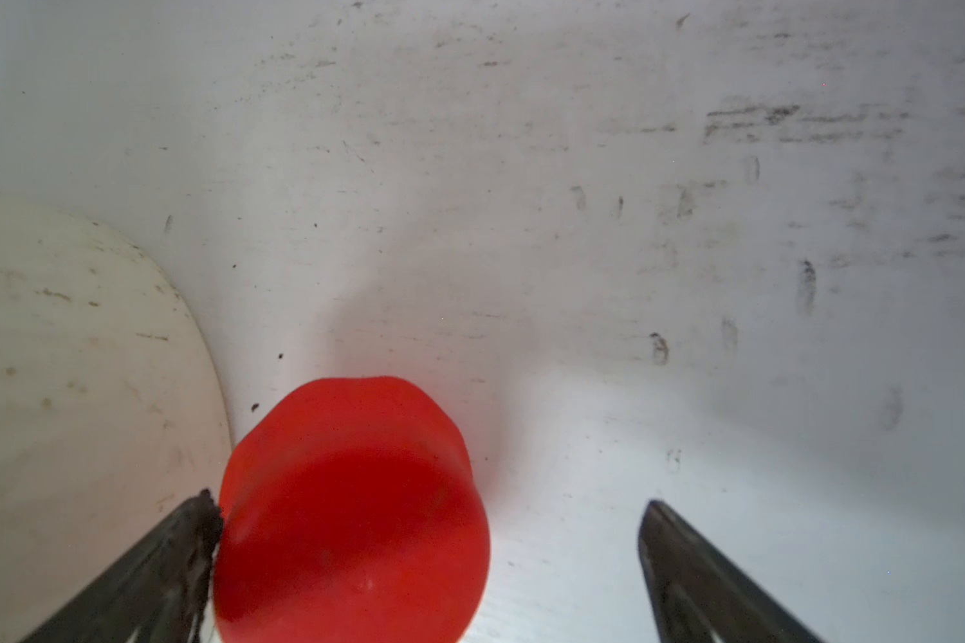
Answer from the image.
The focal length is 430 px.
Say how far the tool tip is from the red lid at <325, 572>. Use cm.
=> 2.4
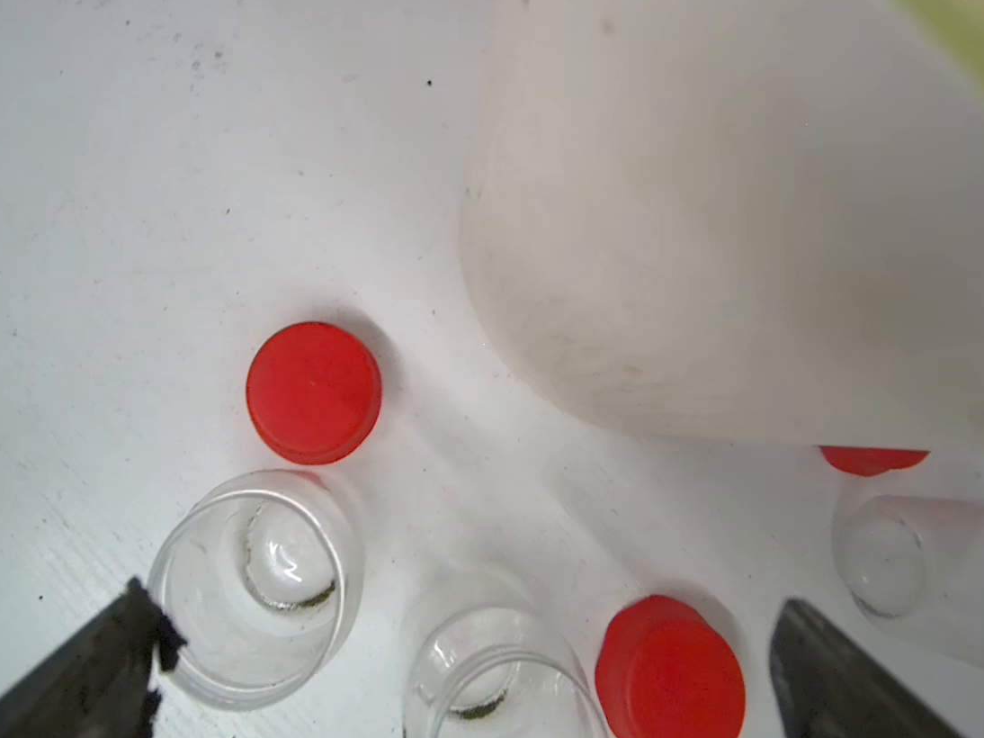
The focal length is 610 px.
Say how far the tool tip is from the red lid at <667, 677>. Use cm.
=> 26.3
